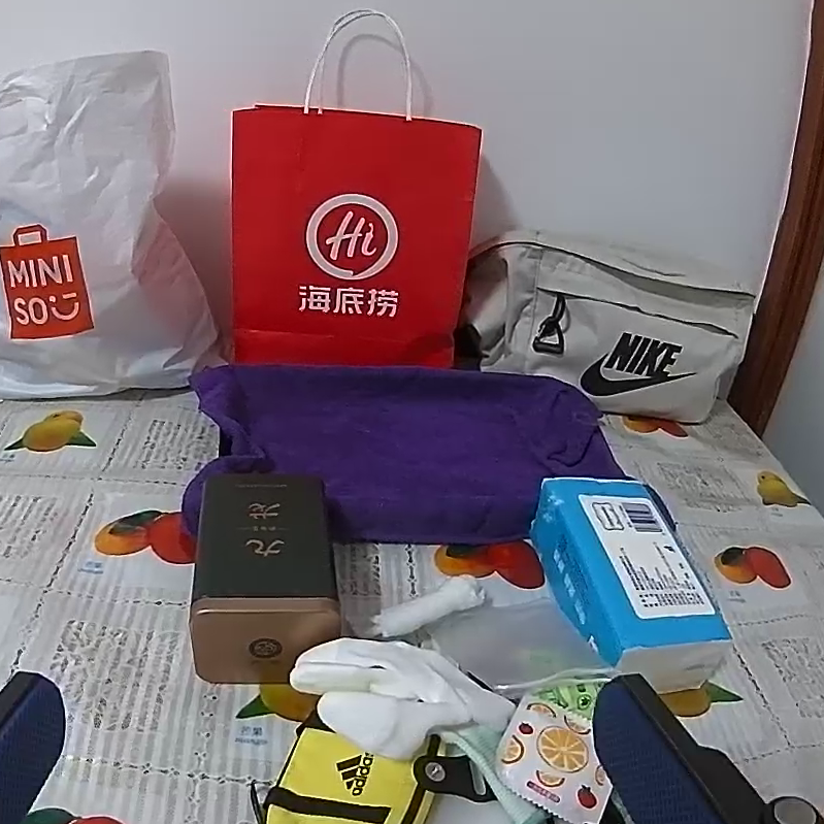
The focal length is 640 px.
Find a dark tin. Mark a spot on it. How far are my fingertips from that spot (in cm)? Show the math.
Where the fingertips would meet: at (330, 662), depth: about 13.1 cm
Dark tin: at (261, 577), depth: about 34.0 cm
Ahead = object depth - fingertip depth = 34.0 - 13.1 = 20.9 cm
Right of the fingertips: about -3.7 cm
Down from the fingertips: about 0.8 cm
Straight-line distance = sqrt(ahead^2 + right^2 + down^2) = sqrt(20.9^2 + (-3.7)^2 + 0.8^2) = 21.2 cm
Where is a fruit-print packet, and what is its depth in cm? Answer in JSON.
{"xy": [549, 755], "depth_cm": 27.8}
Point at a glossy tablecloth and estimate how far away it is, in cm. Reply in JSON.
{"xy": [93, 523], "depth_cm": 45.2}
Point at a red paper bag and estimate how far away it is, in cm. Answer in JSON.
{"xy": [354, 235], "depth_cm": 55.8}
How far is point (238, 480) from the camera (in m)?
0.41
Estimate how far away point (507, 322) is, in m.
0.63
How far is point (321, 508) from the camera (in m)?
0.39
